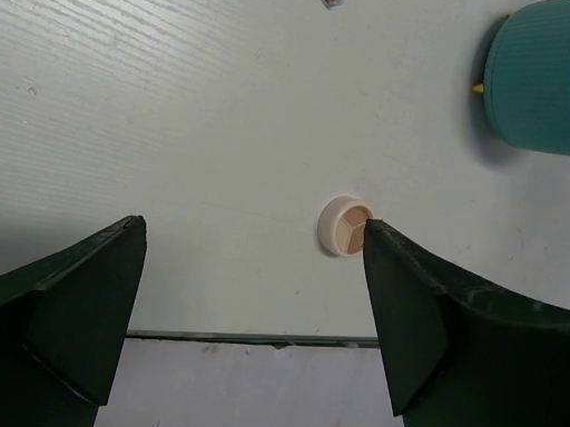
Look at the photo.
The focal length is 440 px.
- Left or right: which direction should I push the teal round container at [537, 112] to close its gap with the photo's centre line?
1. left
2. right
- 1. left
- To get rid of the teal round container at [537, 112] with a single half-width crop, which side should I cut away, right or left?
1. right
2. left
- 1. right
